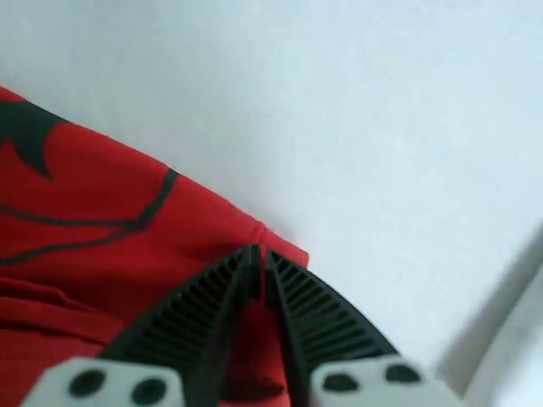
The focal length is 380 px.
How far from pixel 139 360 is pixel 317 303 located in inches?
1.76

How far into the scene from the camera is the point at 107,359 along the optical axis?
0.082 m

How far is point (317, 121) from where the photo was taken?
139mm

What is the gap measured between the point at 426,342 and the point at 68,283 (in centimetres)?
13.6

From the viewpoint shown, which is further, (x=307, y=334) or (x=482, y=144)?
(x=482, y=144)

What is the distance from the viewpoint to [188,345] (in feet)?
0.285

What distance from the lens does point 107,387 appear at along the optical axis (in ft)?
0.232

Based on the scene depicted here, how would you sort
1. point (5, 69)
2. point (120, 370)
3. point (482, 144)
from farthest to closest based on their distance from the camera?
point (482, 144)
point (5, 69)
point (120, 370)

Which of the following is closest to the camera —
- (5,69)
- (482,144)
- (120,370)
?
(120,370)

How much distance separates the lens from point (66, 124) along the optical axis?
125mm

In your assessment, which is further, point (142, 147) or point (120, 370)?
point (142, 147)

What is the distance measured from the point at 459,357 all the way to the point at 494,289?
31 millimetres

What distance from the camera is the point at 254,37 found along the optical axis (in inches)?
5.21

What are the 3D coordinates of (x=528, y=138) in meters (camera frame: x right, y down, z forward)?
(0.096, -0.025, 0.148)

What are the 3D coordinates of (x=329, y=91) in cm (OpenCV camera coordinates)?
(1.8, -4.1, 13.8)

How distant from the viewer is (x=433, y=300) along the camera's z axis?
0.152 m

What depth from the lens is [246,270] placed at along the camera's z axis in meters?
0.119

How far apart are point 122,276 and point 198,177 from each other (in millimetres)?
43

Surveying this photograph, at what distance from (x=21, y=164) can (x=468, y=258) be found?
0.164m

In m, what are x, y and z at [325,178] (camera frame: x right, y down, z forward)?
(0.017, -0.009, 0.142)

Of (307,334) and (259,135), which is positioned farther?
(259,135)

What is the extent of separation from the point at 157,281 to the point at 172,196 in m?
0.031

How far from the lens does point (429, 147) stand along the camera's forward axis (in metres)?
0.145
